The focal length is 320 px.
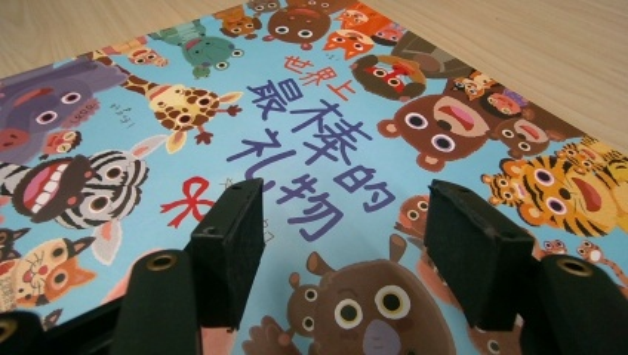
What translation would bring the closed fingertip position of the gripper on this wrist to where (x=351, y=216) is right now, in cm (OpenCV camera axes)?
(0.7, 0.9, 1.8)

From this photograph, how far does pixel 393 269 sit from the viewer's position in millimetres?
118

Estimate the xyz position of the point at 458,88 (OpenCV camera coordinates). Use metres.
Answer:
(0.082, -0.051, 0.181)

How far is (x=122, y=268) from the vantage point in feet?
0.38

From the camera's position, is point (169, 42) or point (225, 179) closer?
point (225, 179)

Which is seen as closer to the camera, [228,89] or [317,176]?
[317,176]

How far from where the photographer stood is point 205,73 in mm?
183

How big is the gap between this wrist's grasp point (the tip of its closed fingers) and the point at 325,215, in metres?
0.02

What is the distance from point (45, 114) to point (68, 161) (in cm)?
3.9

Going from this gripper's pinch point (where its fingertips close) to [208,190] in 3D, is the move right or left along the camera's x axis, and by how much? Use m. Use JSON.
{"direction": "left", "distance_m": 0.053}

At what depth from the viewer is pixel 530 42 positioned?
0.883 ft

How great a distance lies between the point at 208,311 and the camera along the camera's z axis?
0.212 ft

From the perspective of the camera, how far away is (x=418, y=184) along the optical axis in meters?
0.14

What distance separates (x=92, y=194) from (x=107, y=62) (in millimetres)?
95

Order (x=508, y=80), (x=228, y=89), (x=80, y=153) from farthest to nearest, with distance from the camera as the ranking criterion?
(x=508, y=80) > (x=228, y=89) > (x=80, y=153)

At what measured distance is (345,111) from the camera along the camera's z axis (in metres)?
0.17

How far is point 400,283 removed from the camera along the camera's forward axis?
0.377ft

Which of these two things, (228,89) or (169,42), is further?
(169,42)

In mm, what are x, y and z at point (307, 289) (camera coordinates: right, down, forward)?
(-2, 39, 113)

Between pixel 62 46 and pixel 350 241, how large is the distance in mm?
295

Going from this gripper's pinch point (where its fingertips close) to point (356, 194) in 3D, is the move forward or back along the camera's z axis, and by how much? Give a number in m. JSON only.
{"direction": "forward", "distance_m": 0.025}

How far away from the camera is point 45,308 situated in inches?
4.21

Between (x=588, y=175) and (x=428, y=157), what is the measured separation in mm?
73

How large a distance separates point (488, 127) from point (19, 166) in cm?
22.0

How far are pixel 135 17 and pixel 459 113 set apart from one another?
294 mm

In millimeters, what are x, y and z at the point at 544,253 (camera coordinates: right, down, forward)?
(89, 29, 123)

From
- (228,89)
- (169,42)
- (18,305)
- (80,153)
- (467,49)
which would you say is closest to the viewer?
(18,305)
